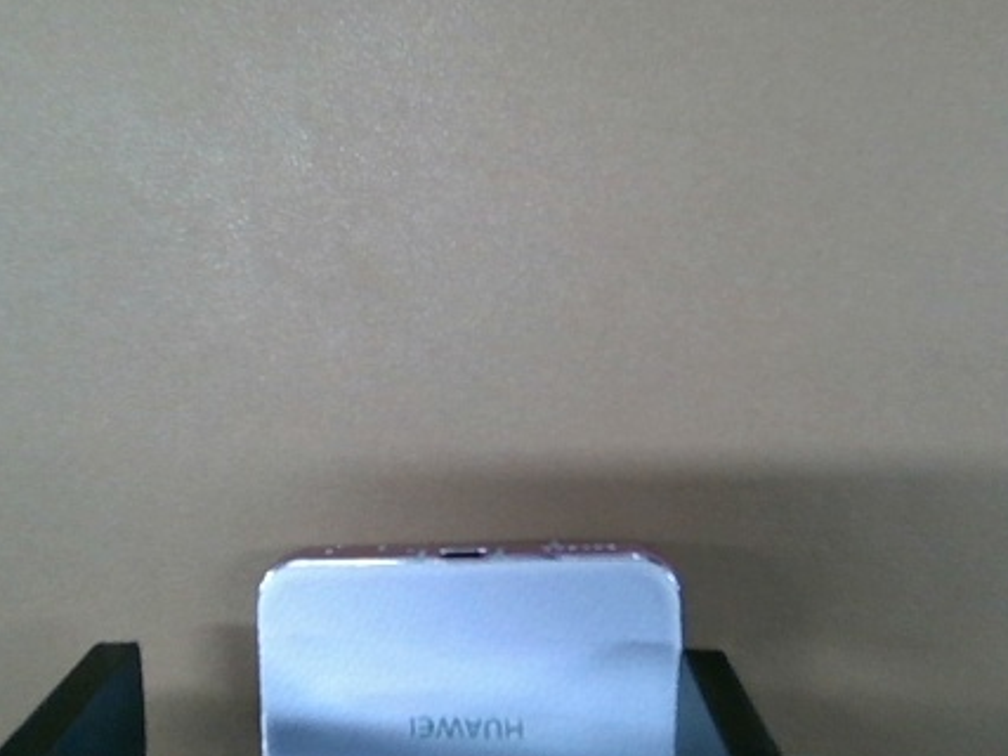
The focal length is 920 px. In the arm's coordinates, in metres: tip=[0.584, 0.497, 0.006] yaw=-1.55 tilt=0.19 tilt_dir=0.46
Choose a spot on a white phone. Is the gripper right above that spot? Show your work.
White phone: at (468, 700)
Going straight down, the gripper lands at: (417, 671)
Error right in the picture ~ 0.010 m
Error up in the picture ~ 0.000 m
Picture right, in the arm's axes = (cos(yaw), sin(yaw)) = (cos(-1.55), sin(-1.55)) = (0.021, -1.000)
Picture up, in the arm's axes = (-sin(yaw), cos(yaw)) = (1.000, 0.021)
Move = error right * picture right + error up * picture up = 0.010 * (0.021, -1.000) + 0.000 * (1.000, 0.021) = (0.000, -0.010) m
New position = tip + move = (0.584, 0.497) + (0.000, -0.010) = (0.584, 0.487) m
Length of the move = sqrt(0.000**2 + (-0.010)**2) = 0.010 m
Lined up (within 0.02 m)? 0.010 < 0.02, so yes
